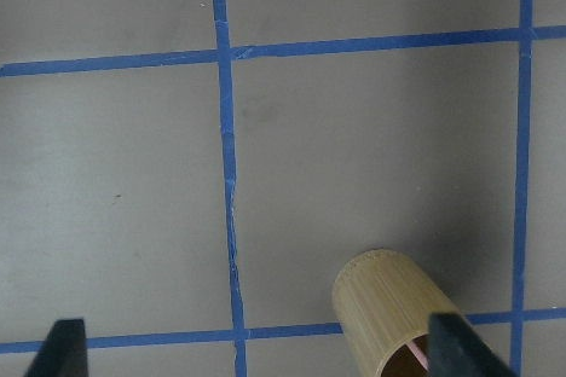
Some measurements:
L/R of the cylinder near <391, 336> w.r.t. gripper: right
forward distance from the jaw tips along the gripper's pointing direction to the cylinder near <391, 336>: 19 centimetres
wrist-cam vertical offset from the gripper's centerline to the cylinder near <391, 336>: down 9 centimetres
